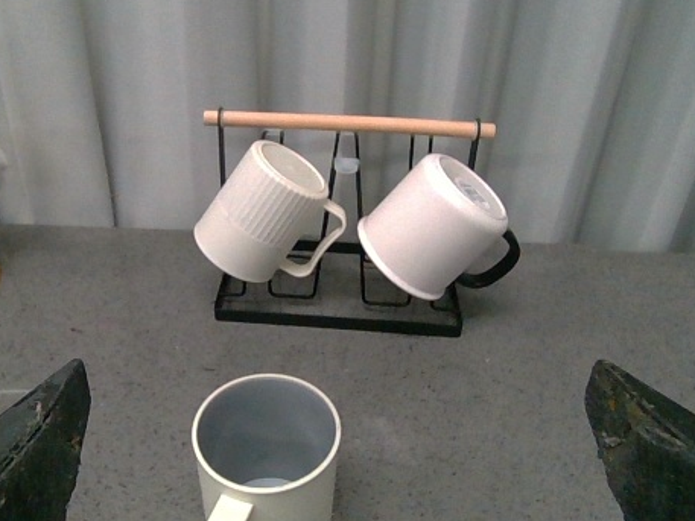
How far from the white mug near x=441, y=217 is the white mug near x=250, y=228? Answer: 14.9 cm
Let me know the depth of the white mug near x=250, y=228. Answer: 48.8 cm
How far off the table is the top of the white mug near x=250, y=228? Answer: 16.2 cm
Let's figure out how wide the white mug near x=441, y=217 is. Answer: 11.0 cm
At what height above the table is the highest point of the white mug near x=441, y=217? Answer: 16.1 cm
